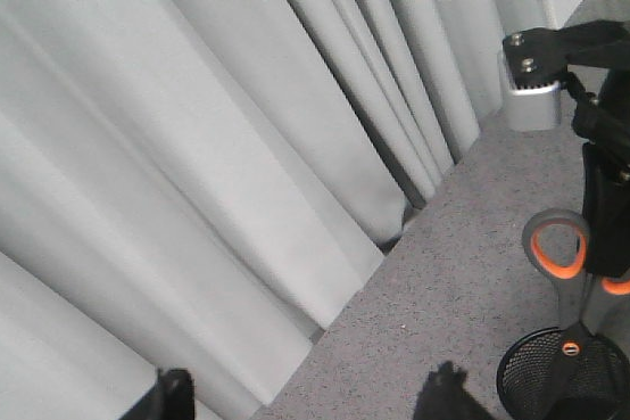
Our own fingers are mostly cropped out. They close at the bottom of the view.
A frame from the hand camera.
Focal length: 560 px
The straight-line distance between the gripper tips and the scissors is 30cm.
